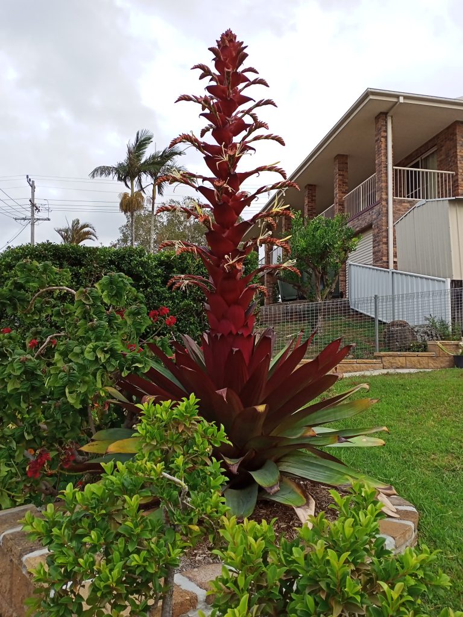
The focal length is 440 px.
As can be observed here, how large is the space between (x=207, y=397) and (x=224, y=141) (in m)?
1.42

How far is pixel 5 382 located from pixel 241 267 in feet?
4.64

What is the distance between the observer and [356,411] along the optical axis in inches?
105

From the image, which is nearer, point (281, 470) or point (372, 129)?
point (281, 470)

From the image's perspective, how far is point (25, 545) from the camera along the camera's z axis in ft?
6.57

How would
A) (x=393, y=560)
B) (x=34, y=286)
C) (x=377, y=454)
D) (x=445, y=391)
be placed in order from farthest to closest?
(x=445, y=391) → (x=377, y=454) → (x=34, y=286) → (x=393, y=560)

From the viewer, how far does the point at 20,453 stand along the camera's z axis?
7.90 feet

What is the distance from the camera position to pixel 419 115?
1407 cm

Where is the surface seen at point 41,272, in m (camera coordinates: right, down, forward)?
(-1.31, -0.25, 3.00)

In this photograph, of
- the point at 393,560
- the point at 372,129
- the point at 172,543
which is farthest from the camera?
the point at 372,129

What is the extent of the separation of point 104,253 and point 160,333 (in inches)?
67.0

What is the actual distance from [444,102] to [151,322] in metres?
14.0

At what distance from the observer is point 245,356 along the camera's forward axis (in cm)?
246

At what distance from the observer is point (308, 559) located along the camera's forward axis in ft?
3.35

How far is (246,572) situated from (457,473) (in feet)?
9.81

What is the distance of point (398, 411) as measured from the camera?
5.28 metres

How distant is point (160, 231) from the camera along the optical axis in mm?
36562

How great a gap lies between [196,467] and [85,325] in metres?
1.40

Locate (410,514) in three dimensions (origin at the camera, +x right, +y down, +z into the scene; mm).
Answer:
(1008, 1157, 2457)

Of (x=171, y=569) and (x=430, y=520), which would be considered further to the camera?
(x=430, y=520)

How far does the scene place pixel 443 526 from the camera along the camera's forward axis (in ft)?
8.36

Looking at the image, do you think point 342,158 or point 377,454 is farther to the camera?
point 342,158

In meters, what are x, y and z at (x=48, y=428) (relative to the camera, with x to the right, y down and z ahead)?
(-1.04, 0.68, 2.48)
